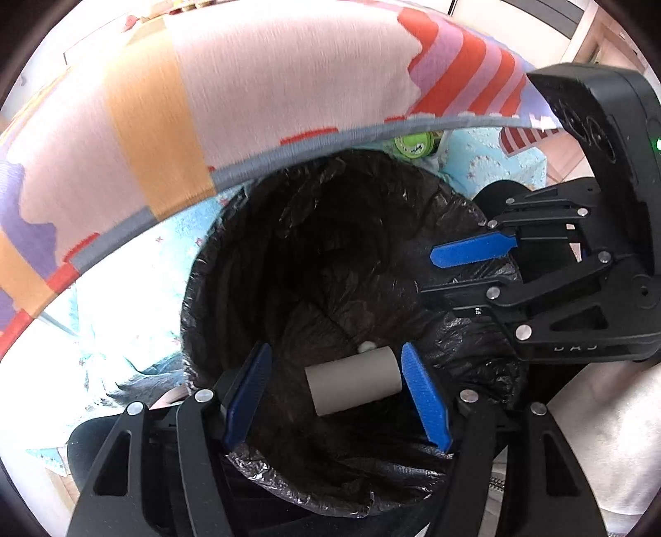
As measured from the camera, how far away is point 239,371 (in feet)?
0.295

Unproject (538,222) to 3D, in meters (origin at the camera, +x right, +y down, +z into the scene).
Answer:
(0.117, -0.035, 0.111)

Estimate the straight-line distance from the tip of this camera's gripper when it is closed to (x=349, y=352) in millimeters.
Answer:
154

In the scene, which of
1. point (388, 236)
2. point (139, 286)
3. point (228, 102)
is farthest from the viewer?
point (139, 286)

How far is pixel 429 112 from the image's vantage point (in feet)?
0.369

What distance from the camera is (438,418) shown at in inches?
2.74

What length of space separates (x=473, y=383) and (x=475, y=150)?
51.4 cm

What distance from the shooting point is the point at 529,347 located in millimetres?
74

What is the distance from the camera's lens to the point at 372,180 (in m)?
0.170

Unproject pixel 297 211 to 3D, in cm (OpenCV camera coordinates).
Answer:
(-2.6, -4.8, 16.3)

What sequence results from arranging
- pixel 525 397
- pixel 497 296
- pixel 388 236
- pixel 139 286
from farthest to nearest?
1. pixel 139 286
2. pixel 388 236
3. pixel 525 397
4. pixel 497 296

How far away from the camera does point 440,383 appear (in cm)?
8.2

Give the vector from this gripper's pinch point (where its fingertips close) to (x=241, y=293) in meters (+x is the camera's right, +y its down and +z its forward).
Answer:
(-0.065, -0.028, 0.033)

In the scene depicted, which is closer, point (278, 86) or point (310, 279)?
point (278, 86)

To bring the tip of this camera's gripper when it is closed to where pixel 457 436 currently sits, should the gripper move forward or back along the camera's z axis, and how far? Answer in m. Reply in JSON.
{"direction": "back", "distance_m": 0.072}

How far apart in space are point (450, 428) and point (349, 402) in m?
0.195

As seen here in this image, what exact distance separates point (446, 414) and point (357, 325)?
0.220 m

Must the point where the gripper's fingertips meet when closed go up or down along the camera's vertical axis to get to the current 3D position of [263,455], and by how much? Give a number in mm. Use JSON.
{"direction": "down", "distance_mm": 53}

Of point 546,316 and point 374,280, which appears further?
point 374,280

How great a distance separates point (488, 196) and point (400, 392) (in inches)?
11.10

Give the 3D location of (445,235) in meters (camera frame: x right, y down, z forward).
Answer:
(0.092, -0.040, 0.200)

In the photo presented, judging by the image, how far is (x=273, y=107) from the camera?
0.240ft

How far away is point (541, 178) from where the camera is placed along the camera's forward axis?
0.620 meters

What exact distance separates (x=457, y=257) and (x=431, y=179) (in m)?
0.062

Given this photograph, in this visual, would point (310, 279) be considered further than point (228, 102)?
Yes

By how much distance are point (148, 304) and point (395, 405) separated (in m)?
0.326

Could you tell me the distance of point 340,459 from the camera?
0.147 metres
